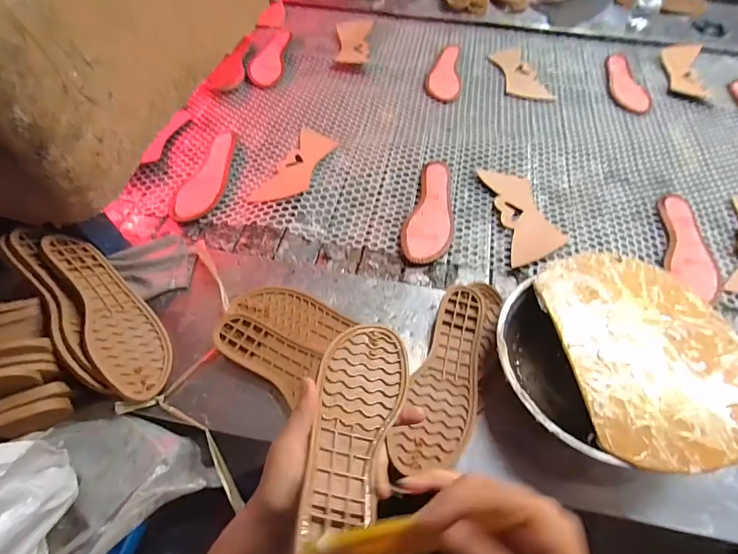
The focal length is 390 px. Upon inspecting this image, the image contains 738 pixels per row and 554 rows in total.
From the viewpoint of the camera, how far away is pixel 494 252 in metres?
0.605

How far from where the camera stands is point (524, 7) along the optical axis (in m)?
1.012

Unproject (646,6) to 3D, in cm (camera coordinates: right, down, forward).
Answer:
(67.9, -66.0, 94.9)

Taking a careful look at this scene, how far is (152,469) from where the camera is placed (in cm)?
38.8

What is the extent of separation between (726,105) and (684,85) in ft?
0.314

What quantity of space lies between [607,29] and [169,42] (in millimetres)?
1055

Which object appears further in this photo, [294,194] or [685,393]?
[294,194]

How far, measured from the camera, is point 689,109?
84.0cm

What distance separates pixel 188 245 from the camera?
587 millimetres

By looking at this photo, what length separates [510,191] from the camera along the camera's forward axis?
673 millimetres

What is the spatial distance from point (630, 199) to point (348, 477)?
0.663m

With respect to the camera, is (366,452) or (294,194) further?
(294,194)

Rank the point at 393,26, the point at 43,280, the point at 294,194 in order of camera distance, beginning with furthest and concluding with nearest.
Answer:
the point at 393,26
the point at 294,194
the point at 43,280

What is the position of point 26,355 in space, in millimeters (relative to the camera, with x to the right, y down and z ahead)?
(-346, 79, 392)

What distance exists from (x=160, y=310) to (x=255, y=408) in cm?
19.0

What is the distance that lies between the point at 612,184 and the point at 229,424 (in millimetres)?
730

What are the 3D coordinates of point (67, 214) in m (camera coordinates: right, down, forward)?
(-0.352, -0.072, 0.454)

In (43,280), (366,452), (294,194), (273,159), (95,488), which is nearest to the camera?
(366,452)

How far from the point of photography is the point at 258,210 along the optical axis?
0.633 meters

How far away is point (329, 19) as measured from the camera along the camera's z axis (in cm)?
100.4

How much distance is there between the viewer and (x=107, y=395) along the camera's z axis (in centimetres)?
41.3

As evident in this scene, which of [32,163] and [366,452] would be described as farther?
[32,163]

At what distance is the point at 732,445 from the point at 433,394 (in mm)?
276
